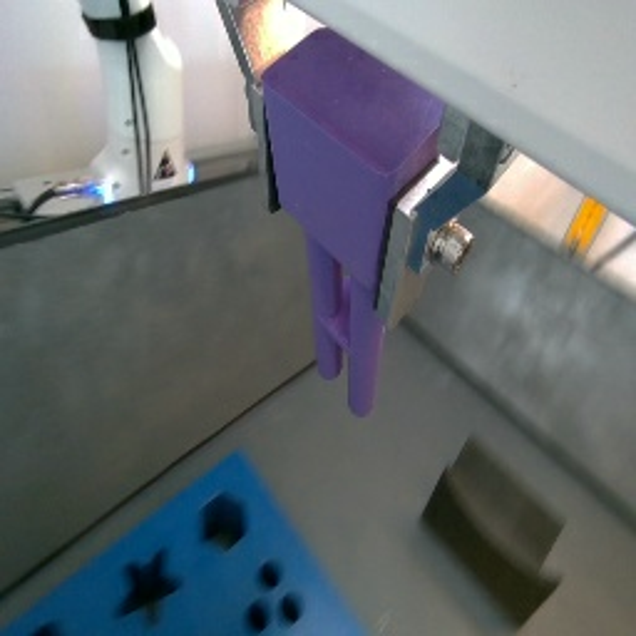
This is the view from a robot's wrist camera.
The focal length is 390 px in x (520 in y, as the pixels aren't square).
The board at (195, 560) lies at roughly 0.321 meters from the camera.
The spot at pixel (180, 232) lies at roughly 0.444 meters from the camera.
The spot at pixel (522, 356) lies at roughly 0.580 meters from the camera.
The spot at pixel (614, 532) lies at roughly 0.481 meters from the camera.
